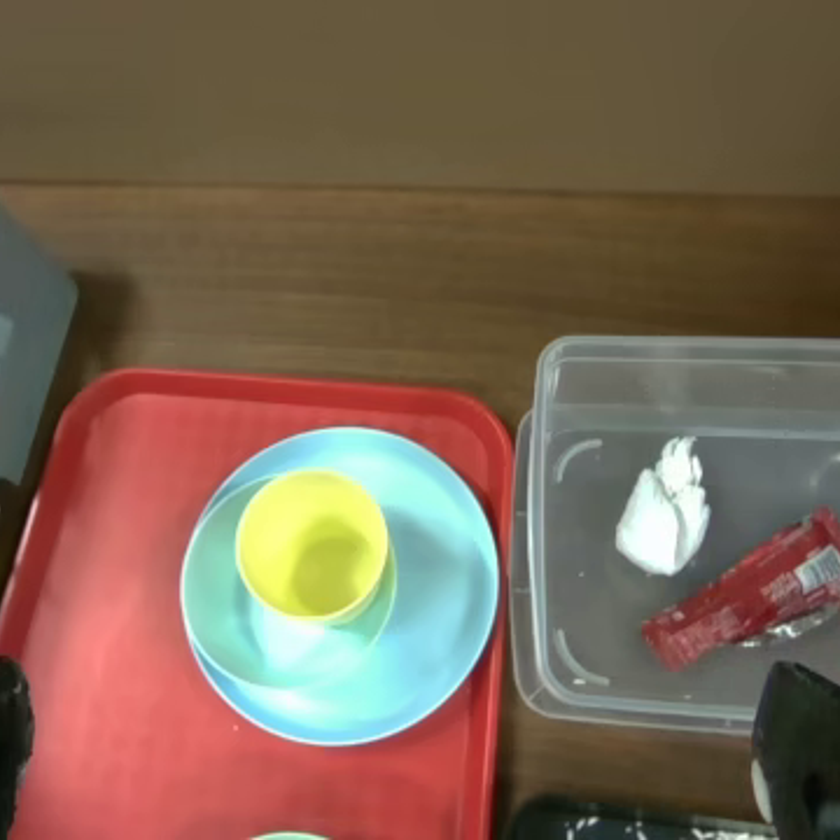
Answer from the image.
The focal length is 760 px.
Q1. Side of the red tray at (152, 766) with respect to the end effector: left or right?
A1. left

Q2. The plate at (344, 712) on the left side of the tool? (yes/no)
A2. Yes

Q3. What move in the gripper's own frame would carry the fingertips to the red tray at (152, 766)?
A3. Left 0.136 m / down 0.284 m / forward 0.232 m

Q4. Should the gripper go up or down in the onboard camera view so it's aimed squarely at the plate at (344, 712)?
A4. down

